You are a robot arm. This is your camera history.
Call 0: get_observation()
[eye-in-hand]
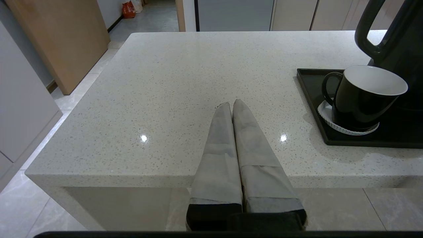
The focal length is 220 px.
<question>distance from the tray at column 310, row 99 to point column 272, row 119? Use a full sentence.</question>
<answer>The straight-line distance between the tray at column 310, row 99 and point column 272, row 119 is 0.10 m.</answer>
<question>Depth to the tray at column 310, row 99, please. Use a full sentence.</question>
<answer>From where the picture was taken, the tray at column 310, row 99 is about 0.44 m away.</answer>
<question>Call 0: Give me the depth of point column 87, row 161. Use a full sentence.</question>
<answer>Relative to the camera, point column 87, row 161 sits at a depth of 0.35 m.</answer>
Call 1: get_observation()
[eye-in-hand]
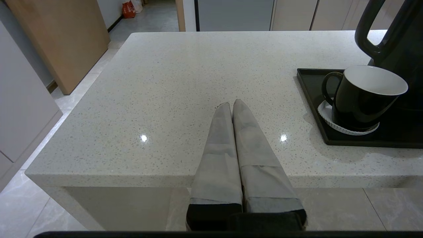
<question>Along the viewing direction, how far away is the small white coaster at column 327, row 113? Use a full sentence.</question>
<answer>In this image, the depth of the small white coaster at column 327, row 113 is roughly 0.40 m.</answer>
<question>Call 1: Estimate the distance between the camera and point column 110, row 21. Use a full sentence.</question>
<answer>Point column 110, row 21 appears at a camera distance of 2.62 m.</answer>
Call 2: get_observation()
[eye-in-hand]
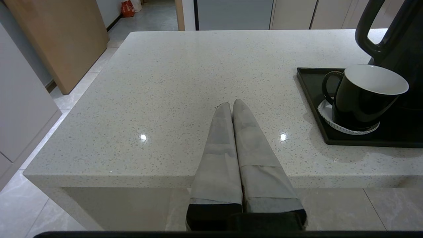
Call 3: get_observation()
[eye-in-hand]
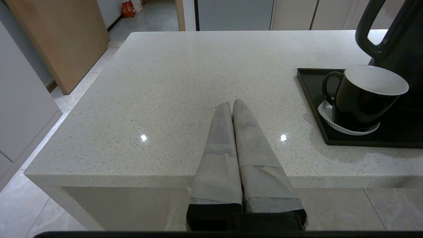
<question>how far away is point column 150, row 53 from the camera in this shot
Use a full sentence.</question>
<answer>Seen from the camera, point column 150, row 53 lies at a depth of 0.62 m.</answer>
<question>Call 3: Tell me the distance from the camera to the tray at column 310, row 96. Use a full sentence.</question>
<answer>The tray at column 310, row 96 sits 0.44 m from the camera.</answer>
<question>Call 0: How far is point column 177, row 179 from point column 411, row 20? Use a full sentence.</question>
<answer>The estimated distance from point column 411, row 20 to point column 177, row 179 is 0.46 m.</answer>
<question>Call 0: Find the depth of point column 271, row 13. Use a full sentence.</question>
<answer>Relative to the camera, point column 271, row 13 sits at a depth of 1.65 m.</answer>
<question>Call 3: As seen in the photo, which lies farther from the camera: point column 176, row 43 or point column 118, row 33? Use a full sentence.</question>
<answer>Ranking point column 176, row 43 and point column 118, row 33 by depth, the farther comes out as point column 118, row 33.</answer>
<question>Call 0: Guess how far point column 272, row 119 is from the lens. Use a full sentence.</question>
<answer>In camera coordinates, point column 272, row 119 has a depth of 0.42 m.</answer>
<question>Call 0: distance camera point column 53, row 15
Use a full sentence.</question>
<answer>Point column 53, row 15 sits 1.49 m from the camera.</answer>
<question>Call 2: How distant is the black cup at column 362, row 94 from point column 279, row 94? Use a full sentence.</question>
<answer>Measured in 3D, the distance from point column 279, row 94 to the black cup at column 362, row 94 is 0.17 m.</answer>
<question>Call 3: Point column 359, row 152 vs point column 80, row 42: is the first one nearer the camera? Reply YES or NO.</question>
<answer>YES.</answer>
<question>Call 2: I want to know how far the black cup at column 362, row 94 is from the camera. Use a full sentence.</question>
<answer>Relative to the camera, the black cup at column 362, row 94 sits at a depth of 0.32 m.</answer>
